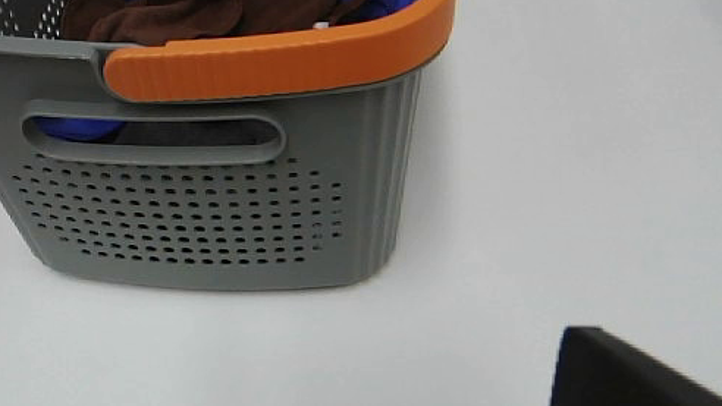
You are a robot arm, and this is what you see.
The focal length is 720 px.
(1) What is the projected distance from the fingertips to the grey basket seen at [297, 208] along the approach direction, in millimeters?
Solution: approx. 237 mm
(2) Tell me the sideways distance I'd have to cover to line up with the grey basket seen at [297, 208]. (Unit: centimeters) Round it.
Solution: right: 2 cm
